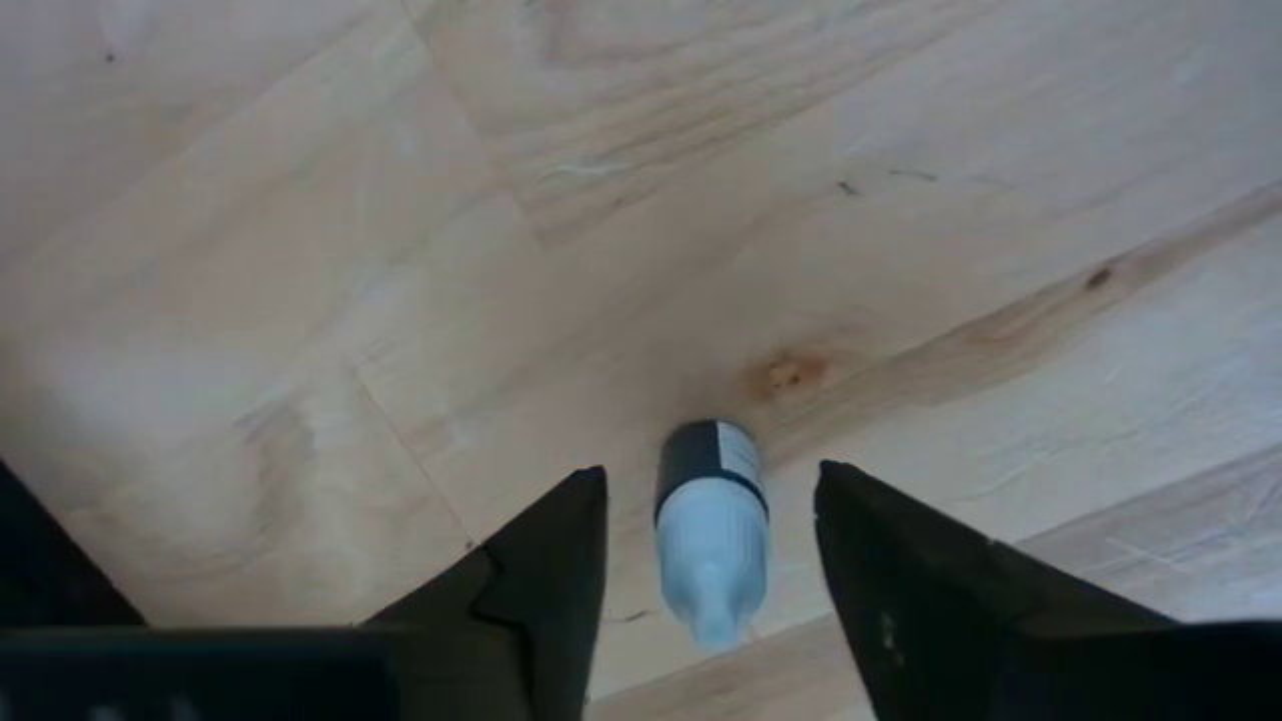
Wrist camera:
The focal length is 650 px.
(1) Depth estimate for the bottle at pixel (710, 499), please. Reply in plain English.
Solution: The depth at the bottle at pixel (710, 499) is 9.7 cm.
(2) the bottle at pixel (710, 499) how wide
Reply in plain English.
Solution: From the image, the width of the bottle at pixel (710, 499) is estimated at 1.7 cm.
